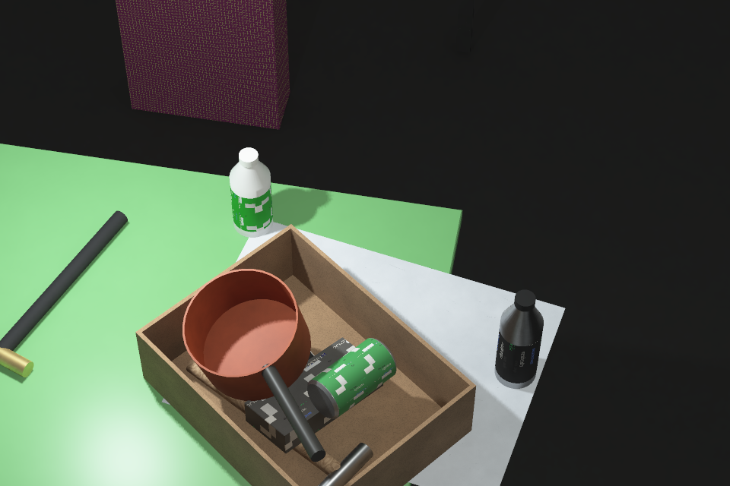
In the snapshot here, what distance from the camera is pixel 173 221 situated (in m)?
2.72

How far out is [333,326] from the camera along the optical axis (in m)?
2.59

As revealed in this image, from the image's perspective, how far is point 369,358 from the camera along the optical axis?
7.883 feet

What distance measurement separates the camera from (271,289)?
8.080 feet

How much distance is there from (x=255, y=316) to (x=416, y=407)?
0.28 meters

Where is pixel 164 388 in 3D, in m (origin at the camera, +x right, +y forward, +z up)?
(-0.296, 2.483, -0.215)

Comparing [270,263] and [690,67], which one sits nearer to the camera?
[270,263]

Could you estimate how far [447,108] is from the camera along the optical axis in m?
4.07

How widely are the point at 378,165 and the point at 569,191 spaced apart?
1.483 feet

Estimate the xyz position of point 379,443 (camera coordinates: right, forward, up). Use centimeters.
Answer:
(2.1, 246.3, -29.4)

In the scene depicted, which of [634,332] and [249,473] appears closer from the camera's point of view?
[249,473]

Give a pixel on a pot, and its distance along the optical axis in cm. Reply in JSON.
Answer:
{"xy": [252, 342], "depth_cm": 247.2}

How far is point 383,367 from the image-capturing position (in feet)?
7.90

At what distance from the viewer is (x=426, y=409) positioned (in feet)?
8.20

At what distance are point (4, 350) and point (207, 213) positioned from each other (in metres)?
0.41

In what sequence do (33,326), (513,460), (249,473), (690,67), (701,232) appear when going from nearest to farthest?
(249,473) → (33,326) → (513,460) → (701,232) → (690,67)

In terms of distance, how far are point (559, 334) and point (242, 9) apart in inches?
39.39

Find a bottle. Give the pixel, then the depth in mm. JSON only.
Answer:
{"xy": [251, 195], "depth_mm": 2621}

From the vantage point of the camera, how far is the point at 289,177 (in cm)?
393.0
